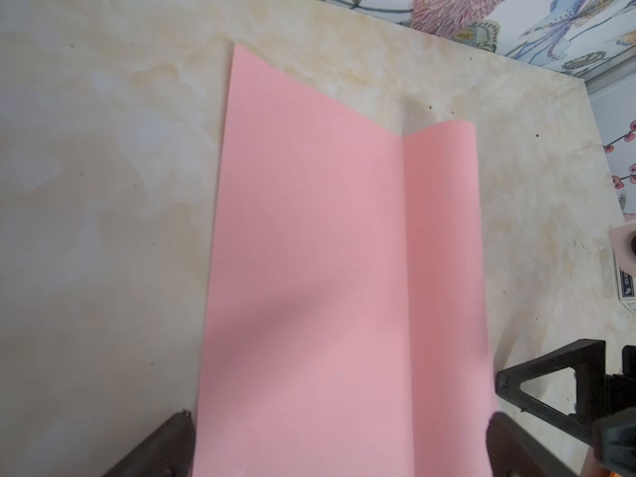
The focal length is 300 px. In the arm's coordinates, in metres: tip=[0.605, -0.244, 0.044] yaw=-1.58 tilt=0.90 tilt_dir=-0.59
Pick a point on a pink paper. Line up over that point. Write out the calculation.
Pink paper: at (346, 384)
Going straight down, the gripper lands at: (299, 414)
Gap right in the picture ≈ 0.023 m
Gap up in the picture ≈ 0.009 m
Picture right, in the arm's axes = (cos(yaw), sin(yaw)) = (cos(-1.58), sin(-1.58)) = (-0.009, -1.000)
Picture up, in the arm's axes = (-sin(yaw), cos(yaw)) = (1.000, -0.009)
Move = gap right × picture right + gap up × picture up = 0.023 × (-0.009, -1.000) + 0.009 × (1.000, -0.009) = (0.009, -0.023) m
Goal = tip + move = (0.605, -0.244) + (0.009, -0.023) = (0.614, -0.267) m
Length of the move = √(0.009² + (-0.023)²) = 0.025 m
Lined up to begin with (within 0.02 m)? 0.025 ≥ 0.02, so no
